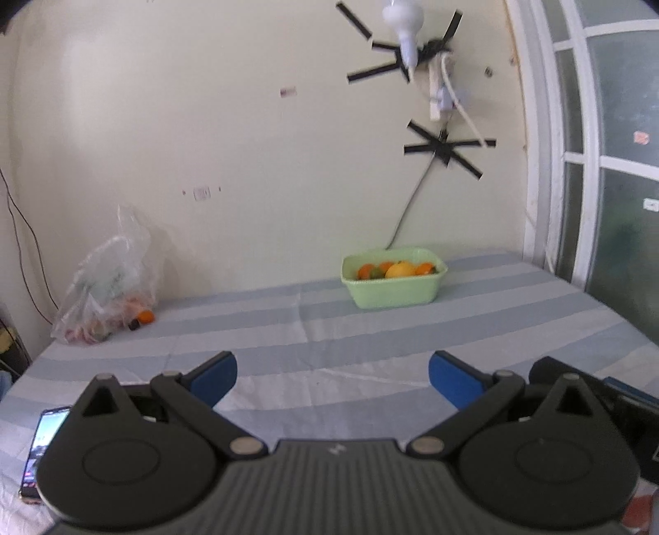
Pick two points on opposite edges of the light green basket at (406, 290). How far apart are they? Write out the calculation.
True size ≈ 16.0 cm
Edges: (341, 281), (445, 274)
Size in pixels = √((445 - 341)² + (281 - 274)²) = 104 px
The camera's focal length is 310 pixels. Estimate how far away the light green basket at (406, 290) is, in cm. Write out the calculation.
Distance from the camera = focal length · true size / size in pixels = 310 · 16.0 / 104 = 47.7 cm
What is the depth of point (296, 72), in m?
0.48
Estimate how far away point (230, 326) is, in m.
0.48
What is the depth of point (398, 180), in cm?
59.3
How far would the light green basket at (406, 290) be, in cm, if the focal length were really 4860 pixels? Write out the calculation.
Distance from the camera = focal length · true size / size in pixels = 4860 · 16.0 / 104 = 747.7 cm
